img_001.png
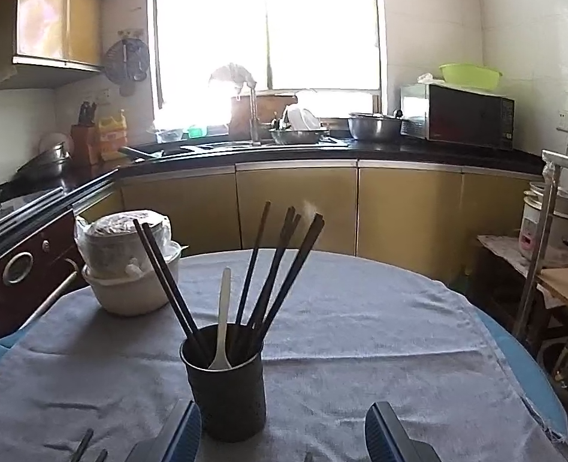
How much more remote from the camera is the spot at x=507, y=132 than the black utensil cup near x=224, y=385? ~1.104 metres.
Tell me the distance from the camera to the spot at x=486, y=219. ~1.342 metres.
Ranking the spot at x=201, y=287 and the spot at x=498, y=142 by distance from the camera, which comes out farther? The spot at x=498, y=142.
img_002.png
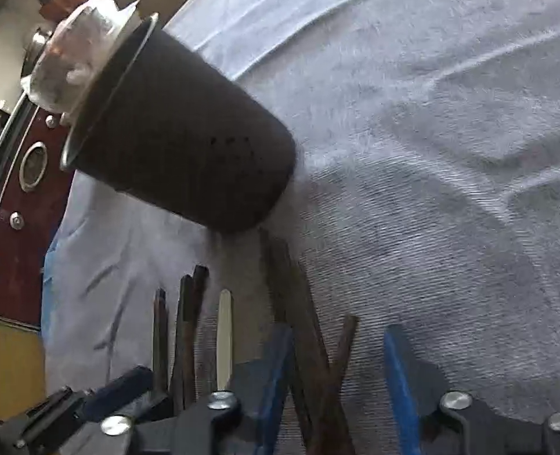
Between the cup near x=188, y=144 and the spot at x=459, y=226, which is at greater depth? The cup near x=188, y=144.
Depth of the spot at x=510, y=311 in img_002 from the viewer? ~0.098 metres.
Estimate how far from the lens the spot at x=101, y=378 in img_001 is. ~0.429 metres.
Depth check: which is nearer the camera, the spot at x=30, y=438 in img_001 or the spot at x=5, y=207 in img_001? The spot at x=30, y=438 in img_001.
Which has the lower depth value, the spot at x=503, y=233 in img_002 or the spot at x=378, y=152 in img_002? The spot at x=503, y=233 in img_002.
